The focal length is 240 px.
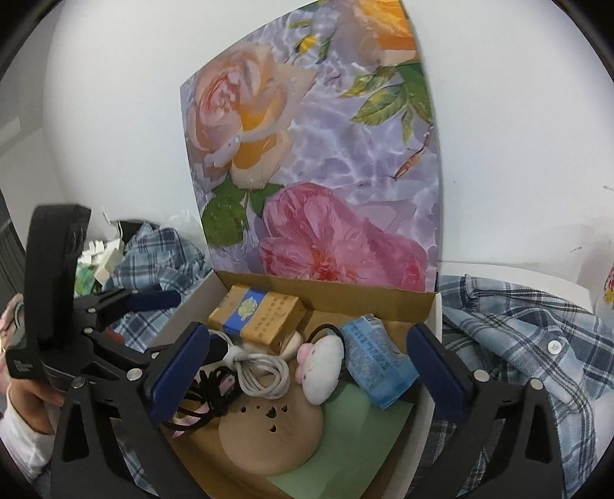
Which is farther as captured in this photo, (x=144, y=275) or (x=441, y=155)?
(x=144, y=275)

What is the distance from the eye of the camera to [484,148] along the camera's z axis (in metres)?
0.154

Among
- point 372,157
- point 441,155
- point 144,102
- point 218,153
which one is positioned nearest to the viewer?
point 372,157

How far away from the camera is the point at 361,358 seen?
0.132 m

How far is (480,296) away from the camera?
0.159 m

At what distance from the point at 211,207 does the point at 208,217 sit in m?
0.018

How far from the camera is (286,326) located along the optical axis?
0.185 metres

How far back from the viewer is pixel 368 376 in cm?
12.0

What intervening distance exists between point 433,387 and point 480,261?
211 millimetres

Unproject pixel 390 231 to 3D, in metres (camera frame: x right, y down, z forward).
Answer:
(0.065, -0.019, 0.173)

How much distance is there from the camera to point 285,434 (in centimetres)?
11.4

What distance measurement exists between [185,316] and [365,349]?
0.187 meters

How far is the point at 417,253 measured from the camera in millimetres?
167

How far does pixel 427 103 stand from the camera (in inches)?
4.67

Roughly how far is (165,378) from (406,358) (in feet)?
0.410

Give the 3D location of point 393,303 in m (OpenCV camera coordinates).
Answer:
(0.067, 0.036, 0.171)

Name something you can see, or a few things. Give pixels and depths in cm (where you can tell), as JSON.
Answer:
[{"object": "plush toy", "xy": [322, 365], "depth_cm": 12.5}, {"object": "blue packet", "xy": [376, 365], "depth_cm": 12.3}, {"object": "cardboard box", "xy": [330, 296], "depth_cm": 19.9}, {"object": "white wall", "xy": [115, 115]}, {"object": "gold carton", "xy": [257, 315], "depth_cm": 19.5}]

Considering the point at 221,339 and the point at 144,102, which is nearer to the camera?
the point at 221,339
